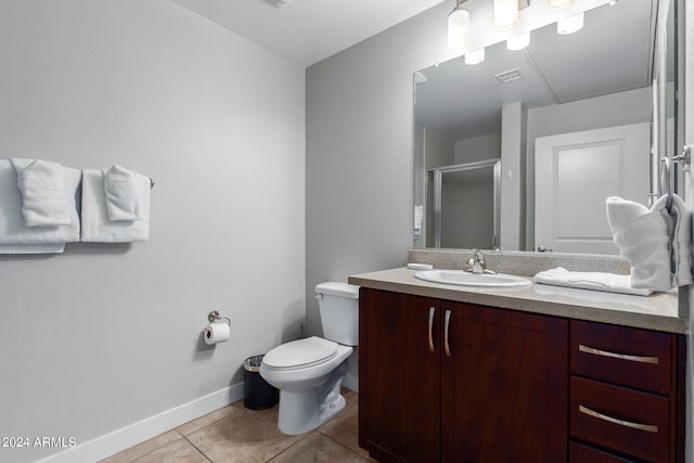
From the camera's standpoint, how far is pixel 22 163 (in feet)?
4.38

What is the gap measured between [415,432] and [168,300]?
4.76 feet

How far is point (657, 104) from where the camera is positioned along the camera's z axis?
125 cm

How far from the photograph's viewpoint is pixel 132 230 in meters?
1.62

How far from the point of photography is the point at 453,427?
4.11 feet

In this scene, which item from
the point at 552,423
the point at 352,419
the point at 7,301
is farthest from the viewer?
the point at 352,419

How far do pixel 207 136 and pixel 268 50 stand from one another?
819 mm

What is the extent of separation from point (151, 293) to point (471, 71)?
213cm

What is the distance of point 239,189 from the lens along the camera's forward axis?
2.16 metres

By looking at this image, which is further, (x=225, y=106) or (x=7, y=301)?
(x=225, y=106)

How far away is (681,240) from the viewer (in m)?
0.80

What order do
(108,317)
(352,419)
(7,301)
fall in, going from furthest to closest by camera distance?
(352,419) > (108,317) > (7,301)

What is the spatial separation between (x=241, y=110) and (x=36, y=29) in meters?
1.00

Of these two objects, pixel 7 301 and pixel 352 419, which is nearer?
pixel 7 301

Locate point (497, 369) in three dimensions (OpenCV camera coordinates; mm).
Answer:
(527, 483, 1144)

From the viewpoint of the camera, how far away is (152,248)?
5.82 ft

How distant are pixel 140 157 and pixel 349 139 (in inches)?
50.2

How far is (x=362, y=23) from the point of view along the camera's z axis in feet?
6.65

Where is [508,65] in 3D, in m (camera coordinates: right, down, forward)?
(0.83, -0.85, 1.67)

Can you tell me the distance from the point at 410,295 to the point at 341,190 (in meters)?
1.16

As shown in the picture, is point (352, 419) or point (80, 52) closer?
point (80, 52)

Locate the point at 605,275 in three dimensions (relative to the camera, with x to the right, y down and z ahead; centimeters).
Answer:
(99, 17, 124)

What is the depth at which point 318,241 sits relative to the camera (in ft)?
8.22
